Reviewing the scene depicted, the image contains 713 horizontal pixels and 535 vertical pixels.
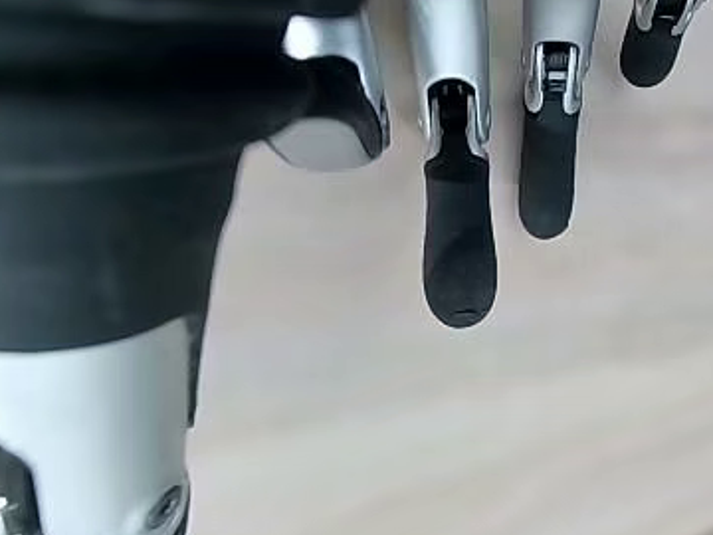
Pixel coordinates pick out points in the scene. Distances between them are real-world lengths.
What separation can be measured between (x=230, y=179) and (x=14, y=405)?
0.028 metres

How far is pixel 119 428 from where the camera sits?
0.224 ft

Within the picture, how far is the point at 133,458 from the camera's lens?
7.2 centimetres

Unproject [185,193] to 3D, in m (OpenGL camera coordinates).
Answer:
(-0.015, 0.007, -0.058)

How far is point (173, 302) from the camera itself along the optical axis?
0.065 metres

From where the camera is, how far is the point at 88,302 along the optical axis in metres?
0.057

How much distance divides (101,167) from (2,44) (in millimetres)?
10

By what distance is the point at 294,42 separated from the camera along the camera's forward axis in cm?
11.1

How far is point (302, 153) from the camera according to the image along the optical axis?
126 millimetres

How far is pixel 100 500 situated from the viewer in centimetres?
7.3

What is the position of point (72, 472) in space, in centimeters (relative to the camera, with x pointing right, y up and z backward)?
(-2.8, -2.0, -6.9)

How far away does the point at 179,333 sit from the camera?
0.226 feet

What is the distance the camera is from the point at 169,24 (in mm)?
48

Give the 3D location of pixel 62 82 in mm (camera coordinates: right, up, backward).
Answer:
(-20, 13, -46)
